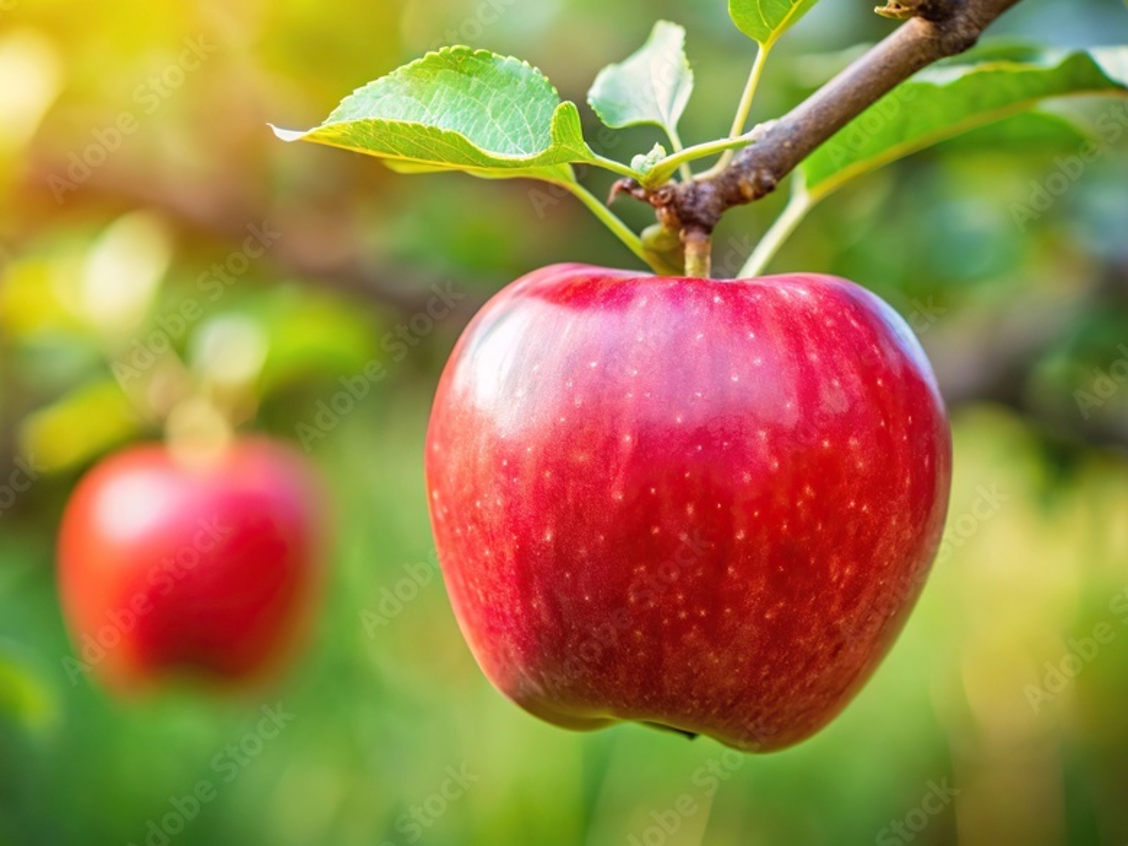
<question>As seen in the photo, which lies farther from the camera: the red apple at pixel [684, 496] or the green leaf at pixel [962, 106]? Answer in JSON.</question>
<answer>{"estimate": "green leaf"}</answer>
<question>Measure the width of the red apple at pixel [684, 496] from the image. Measure in inches. Answer in JSON.</question>
<answer>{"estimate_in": 3.0}</answer>
